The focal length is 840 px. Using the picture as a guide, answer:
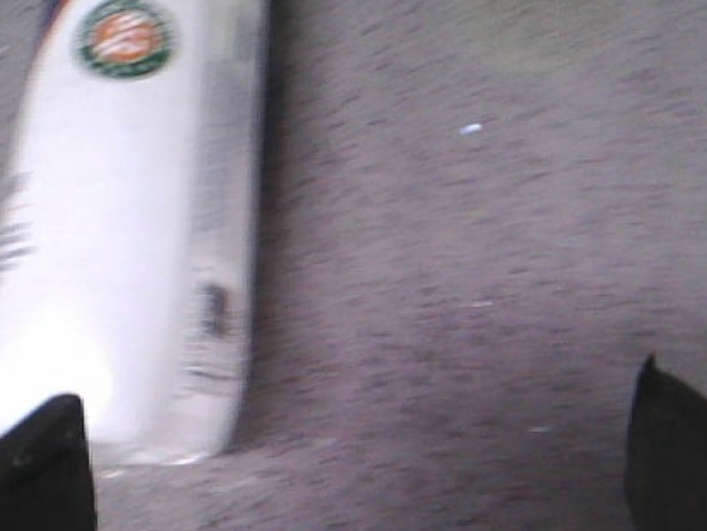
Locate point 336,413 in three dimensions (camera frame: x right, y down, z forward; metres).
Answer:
(-0.006, 0.048, 0.280)

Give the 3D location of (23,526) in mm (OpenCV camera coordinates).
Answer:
(-36, 28, 93)

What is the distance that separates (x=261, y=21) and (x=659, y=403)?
0.720ft

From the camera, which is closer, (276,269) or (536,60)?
(276,269)

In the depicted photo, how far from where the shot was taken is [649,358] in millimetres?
262

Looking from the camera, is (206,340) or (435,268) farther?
(435,268)

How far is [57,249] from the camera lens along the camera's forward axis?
22.8cm

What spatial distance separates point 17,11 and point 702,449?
0.336 metres

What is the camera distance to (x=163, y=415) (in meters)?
0.225

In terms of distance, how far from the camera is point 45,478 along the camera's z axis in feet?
0.322

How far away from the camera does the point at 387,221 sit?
0.995ft

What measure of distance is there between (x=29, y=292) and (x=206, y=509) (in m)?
0.093

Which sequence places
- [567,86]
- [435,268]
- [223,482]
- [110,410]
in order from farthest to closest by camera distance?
[567,86]
[435,268]
[223,482]
[110,410]

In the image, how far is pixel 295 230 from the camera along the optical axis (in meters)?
0.305

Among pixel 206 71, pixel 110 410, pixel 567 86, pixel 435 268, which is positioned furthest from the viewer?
pixel 567 86

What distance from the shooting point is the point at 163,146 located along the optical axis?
241 mm

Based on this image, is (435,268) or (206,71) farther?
(435,268)

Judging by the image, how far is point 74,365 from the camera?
0.718ft

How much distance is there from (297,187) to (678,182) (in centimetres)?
13.7

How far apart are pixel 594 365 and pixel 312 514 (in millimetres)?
103

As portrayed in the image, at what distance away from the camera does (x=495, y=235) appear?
0.299 metres

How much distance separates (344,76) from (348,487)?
154 millimetres

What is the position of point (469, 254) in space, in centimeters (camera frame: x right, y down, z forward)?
(4.1, -0.4, 29.7)
